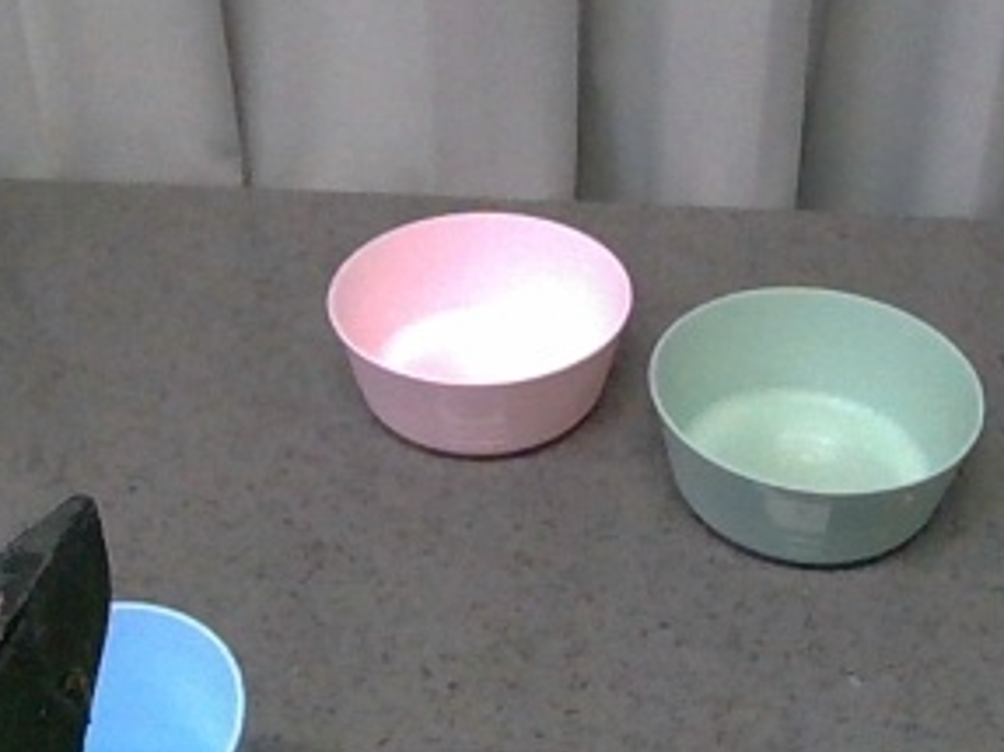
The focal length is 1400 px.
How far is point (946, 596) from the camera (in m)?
0.473
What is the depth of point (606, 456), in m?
0.535
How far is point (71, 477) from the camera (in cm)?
52.7
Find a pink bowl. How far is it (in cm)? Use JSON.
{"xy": [477, 320], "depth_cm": 60.7}
